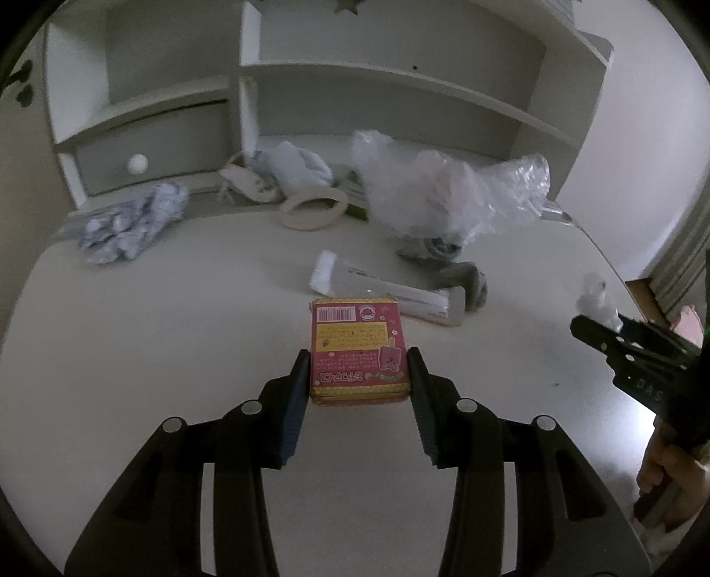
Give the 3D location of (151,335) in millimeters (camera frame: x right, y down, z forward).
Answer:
(-125, 26, 136)

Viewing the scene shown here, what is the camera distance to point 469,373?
0.149m

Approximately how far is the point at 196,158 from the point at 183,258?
0.110 meters

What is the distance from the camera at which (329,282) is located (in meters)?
0.172

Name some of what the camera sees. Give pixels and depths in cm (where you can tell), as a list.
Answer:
- small pink cardboard box (357, 351): 11.2 cm
- limp grey knitted sock (471, 284): 17.2 cm
- flattened white plastic tube (382, 286): 17.3 cm
- billowing clear plastic bag (444, 195)
- smooth white rounded desk (155, 355): 13.0 cm
- pale bundled cloth (293, 167): 19.1 cm

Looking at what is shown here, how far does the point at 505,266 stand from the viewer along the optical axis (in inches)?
8.46

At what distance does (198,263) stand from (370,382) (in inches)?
5.80

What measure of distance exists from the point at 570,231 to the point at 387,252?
31.8 cm

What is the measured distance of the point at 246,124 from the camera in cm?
21.3

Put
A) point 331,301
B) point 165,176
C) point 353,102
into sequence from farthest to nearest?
1. point 353,102
2. point 165,176
3. point 331,301

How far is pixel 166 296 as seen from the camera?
15.4cm

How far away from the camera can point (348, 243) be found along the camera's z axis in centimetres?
20.3

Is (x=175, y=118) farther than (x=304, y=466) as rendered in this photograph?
Yes

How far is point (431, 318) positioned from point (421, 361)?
0.067 m

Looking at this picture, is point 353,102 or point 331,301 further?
point 353,102

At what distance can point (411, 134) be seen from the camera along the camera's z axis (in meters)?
0.349

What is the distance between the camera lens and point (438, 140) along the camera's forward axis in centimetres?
36.3

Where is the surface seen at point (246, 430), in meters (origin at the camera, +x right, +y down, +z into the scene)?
(-0.029, 0.038, 0.066)
